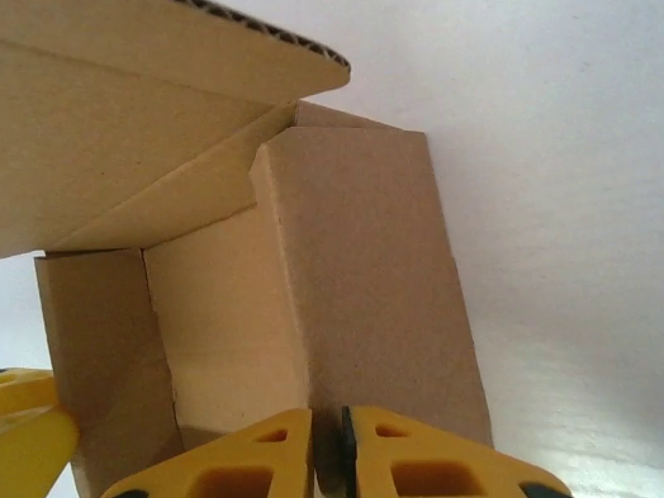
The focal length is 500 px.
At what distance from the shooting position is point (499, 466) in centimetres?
6.9

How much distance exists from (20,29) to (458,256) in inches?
3.50

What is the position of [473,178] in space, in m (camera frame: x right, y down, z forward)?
(0.031, -0.015, 0.107)

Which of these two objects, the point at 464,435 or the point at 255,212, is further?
the point at 255,212

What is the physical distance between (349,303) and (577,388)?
49 mm

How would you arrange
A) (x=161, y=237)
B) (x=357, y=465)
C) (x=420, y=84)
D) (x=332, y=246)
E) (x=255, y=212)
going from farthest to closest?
(x=161, y=237) → (x=255, y=212) → (x=420, y=84) → (x=332, y=246) → (x=357, y=465)

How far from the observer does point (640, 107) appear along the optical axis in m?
0.084

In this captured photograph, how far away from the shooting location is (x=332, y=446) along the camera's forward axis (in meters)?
0.086

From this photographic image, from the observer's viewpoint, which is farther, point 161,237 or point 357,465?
point 161,237

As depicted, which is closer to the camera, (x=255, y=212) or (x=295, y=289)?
(x=295, y=289)

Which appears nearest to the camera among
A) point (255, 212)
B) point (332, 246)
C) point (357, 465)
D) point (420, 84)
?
point (357, 465)

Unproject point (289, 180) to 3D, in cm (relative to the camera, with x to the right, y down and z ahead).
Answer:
(-0.8, -1.2, 8.9)

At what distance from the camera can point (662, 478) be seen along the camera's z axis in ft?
0.292

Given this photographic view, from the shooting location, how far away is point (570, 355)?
0.097m

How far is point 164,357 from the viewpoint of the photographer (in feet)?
0.642

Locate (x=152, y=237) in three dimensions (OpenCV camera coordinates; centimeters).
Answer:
(-6.2, -0.4, 17.2)

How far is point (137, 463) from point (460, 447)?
0.492 feet

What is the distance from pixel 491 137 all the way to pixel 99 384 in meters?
0.155

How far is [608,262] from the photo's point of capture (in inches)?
3.57

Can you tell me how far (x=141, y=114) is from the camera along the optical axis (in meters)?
0.075

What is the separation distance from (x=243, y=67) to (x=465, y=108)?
57 mm

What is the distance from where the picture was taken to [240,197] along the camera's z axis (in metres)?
0.135

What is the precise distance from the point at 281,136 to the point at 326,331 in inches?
1.42
